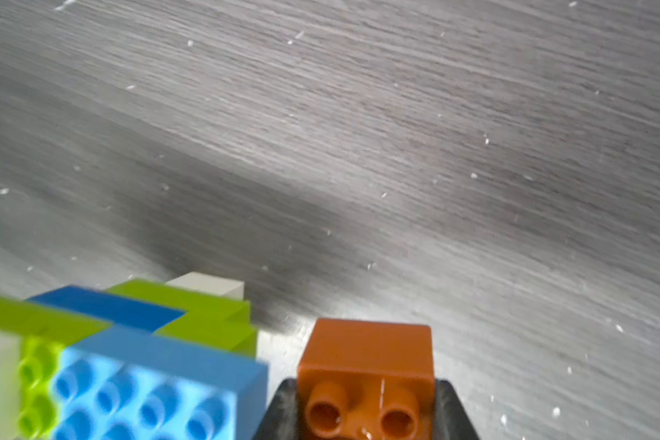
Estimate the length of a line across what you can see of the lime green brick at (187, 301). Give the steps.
Physical span ≈ 6.2 cm
Edges: (114, 286), (250, 314)
Span in the image = √((250 - 114)² + (314 - 286)²) = 139 px
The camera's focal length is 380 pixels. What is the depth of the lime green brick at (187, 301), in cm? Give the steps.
Depth = focal length × physical span / span in the image = 380 × 6.2 / 139 = 16.9 cm
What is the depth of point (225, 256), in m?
0.19
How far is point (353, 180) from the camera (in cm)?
17.2
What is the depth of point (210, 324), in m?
0.14
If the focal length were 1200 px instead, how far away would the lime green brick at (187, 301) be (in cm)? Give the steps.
Depth = focal length × physical span / span in the image = 1200 × 6.2 / 139 = 53.5 cm
